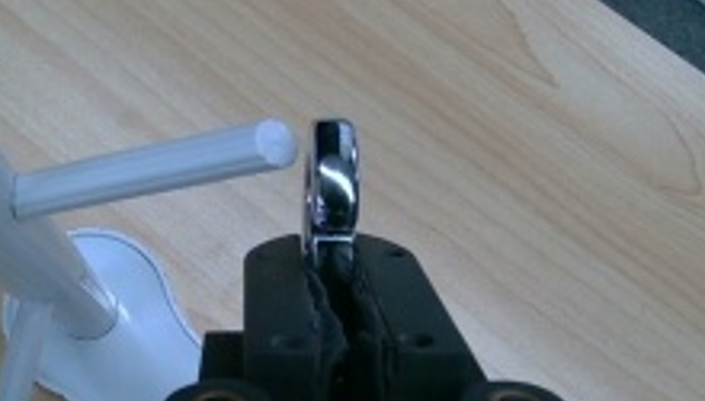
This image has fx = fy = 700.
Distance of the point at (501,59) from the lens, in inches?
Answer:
11.9 in
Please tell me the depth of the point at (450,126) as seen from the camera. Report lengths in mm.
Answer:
288 mm
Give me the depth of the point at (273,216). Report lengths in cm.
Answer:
26.4 cm
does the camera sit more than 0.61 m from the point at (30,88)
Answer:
no
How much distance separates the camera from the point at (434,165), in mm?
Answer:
282 mm
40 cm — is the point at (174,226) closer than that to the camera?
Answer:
yes
